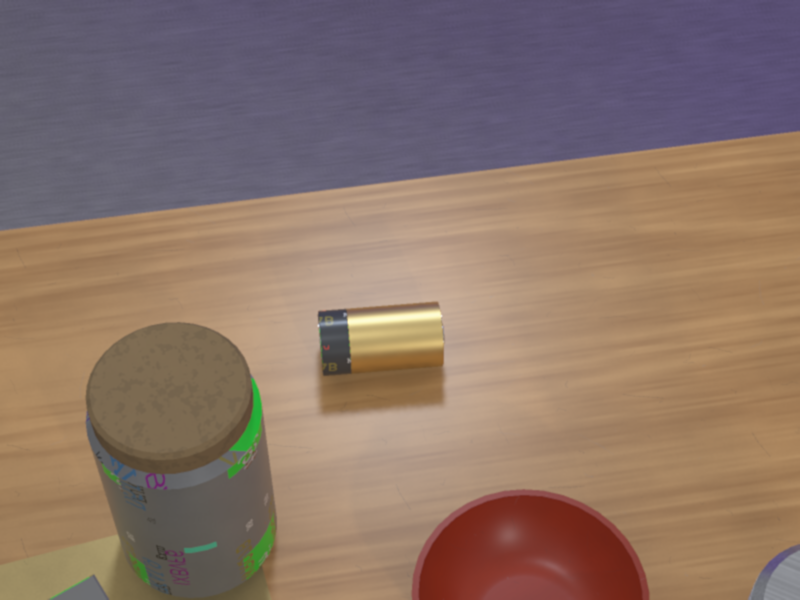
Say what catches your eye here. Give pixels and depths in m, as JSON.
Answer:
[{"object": "jar", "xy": [183, 458], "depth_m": 0.586}]

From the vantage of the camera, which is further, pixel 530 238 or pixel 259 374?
pixel 530 238

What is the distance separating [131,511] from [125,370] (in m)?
0.061

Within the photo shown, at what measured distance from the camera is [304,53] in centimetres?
216.5

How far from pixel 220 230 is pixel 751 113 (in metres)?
1.428

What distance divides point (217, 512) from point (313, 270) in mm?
207

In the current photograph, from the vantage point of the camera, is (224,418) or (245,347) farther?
(245,347)

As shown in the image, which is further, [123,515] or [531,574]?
[531,574]

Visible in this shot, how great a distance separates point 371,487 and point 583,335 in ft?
0.464

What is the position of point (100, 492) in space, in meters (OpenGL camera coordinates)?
(-0.144, -0.092, -0.715)

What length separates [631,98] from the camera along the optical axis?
2.111m

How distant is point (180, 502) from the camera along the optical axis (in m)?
0.606

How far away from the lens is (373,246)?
0.807m

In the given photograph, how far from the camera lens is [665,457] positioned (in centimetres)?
72.8

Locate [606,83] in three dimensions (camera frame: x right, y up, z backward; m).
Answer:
(0.295, 0.309, -2.129)

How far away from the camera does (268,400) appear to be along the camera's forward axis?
29.42 inches

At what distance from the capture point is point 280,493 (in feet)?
2.346

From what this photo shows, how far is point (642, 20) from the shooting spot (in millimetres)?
2209
